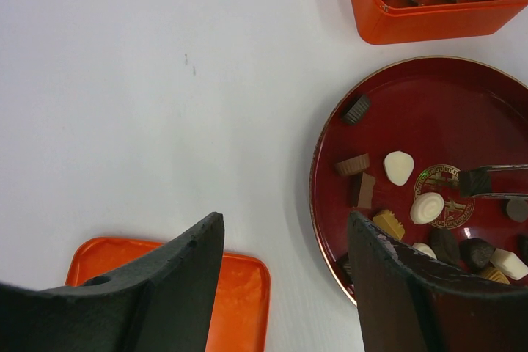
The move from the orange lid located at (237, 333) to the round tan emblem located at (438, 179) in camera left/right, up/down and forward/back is 0.21 m to the right, 0.15 m up and 0.04 m forward.
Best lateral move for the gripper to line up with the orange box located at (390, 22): right.
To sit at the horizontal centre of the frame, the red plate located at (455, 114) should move left.
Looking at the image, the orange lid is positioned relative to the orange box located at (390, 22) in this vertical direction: down.
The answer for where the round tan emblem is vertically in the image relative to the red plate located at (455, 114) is down.
